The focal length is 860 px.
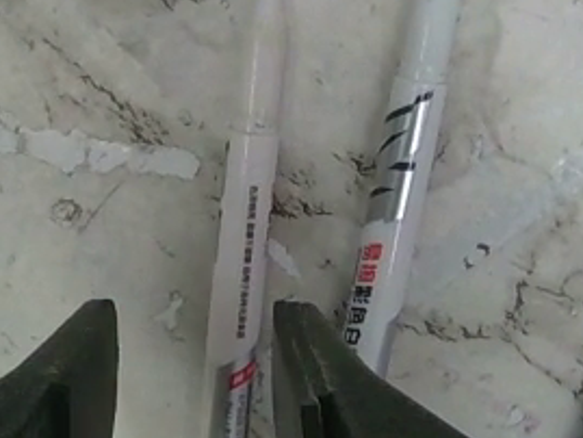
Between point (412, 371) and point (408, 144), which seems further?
point (412, 371)

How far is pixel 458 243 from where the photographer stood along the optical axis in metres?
0.170

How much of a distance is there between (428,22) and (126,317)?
0.278 feet

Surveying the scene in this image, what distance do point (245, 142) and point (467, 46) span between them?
45mm

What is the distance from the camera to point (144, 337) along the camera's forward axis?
0.588 ft

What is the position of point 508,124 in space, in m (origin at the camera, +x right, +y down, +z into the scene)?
(0.041, -0.018, 0.164)

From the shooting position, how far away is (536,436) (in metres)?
0.179

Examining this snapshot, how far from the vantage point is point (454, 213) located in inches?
6.65

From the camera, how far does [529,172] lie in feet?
0.545

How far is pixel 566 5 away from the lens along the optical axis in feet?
0.519

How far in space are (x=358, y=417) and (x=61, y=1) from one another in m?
0.109

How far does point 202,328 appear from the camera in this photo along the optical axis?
17.8 cm

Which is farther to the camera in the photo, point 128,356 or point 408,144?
point 128,356

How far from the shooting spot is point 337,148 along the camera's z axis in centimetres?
16.7

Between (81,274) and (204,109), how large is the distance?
44mm

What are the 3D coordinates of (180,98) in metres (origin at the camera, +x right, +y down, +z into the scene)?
(-0.022, -0.024, 0.166)

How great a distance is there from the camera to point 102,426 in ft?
0.417

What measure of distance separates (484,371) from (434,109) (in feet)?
0.185

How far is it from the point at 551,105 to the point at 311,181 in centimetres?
4.7

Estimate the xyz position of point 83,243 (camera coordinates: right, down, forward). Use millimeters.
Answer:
(-43, 5, 175)
